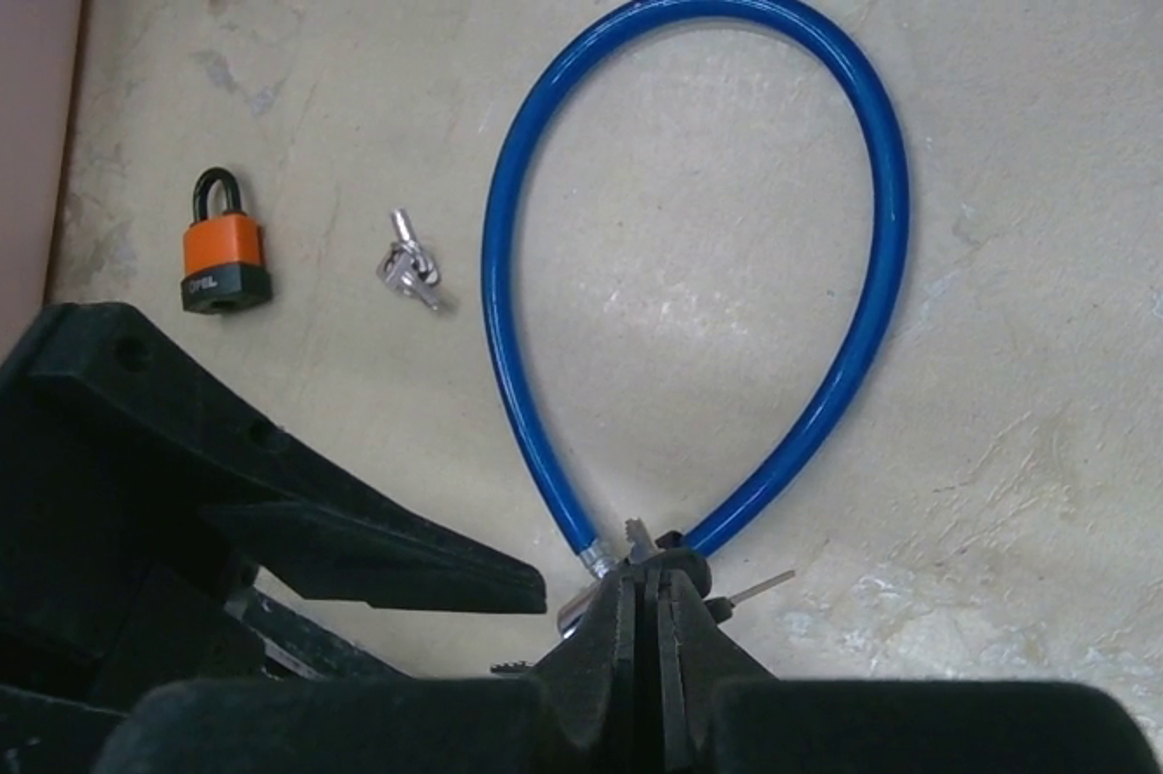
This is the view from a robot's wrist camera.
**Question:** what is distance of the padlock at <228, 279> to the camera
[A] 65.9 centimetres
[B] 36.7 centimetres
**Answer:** B

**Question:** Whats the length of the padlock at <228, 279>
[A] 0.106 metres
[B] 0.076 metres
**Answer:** B

